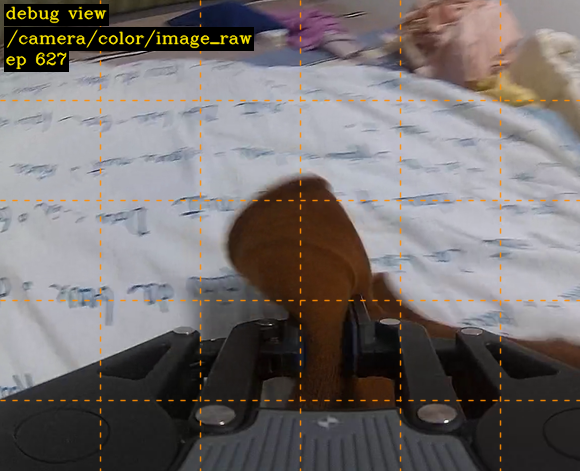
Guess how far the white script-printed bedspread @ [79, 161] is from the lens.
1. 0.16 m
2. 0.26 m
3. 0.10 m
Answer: 2. 0.26 m
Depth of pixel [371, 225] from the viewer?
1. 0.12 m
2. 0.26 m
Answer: 2. 0.26 m
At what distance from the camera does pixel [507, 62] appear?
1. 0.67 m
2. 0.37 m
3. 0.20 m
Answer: 1. 0.67 m
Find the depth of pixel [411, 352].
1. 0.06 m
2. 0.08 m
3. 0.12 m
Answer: 2. 0.08 m
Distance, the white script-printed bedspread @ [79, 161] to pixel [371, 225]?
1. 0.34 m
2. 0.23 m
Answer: 2. 0.23 m
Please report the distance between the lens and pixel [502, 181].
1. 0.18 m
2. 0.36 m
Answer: 2. 0.36 m
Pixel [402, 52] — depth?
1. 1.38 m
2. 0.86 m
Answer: 2. 0.86 m
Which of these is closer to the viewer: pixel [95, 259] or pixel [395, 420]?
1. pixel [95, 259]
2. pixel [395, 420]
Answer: 2. pixel [395, 420]
